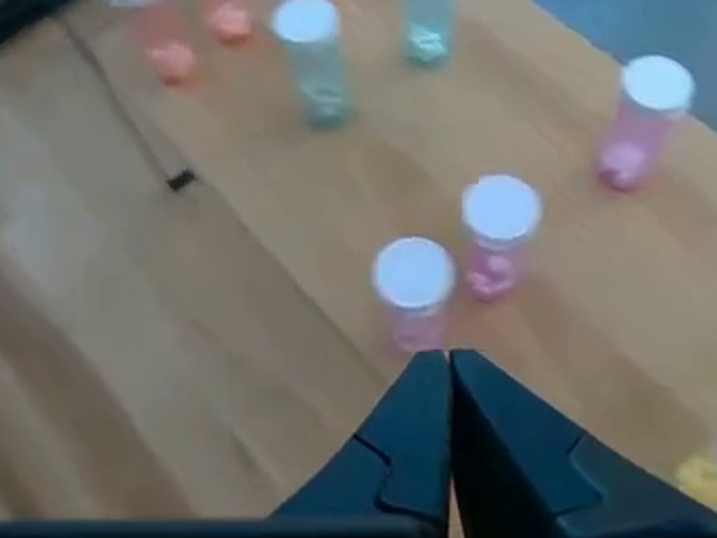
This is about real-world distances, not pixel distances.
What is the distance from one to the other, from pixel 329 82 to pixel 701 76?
1500mm

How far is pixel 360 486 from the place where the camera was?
6.4cm

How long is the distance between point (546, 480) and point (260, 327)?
0.40m

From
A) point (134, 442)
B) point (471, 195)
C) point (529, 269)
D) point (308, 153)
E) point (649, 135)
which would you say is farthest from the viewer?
point (134, 442)

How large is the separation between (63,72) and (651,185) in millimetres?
478

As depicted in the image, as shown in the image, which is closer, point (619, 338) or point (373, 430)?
point (373, 430)

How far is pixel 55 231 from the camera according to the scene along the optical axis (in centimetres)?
50.0

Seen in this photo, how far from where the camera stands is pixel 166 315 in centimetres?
46.2

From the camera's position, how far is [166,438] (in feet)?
1.40

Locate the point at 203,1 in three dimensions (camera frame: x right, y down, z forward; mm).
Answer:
(-78, -136, 345)

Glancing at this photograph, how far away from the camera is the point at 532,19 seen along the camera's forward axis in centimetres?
35.2

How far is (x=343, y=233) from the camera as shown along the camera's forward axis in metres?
0.31

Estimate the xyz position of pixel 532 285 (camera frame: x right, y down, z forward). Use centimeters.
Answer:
(7.5, 0.7, 28.8)

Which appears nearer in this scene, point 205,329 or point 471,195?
point 471,195

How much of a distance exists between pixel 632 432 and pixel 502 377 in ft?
0.63

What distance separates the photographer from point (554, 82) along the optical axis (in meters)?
0.33

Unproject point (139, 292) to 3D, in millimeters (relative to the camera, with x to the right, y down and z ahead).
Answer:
(-150, 16, 472)

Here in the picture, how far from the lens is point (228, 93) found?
0.35 meters

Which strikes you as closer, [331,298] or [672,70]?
[672,70]

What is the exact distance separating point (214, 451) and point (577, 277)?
24.9 cm

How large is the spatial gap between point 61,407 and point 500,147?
320 mm

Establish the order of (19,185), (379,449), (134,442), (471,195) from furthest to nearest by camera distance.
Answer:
(19,185), (134,442), (471,195), (379,449)

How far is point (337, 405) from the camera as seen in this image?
0.42 m
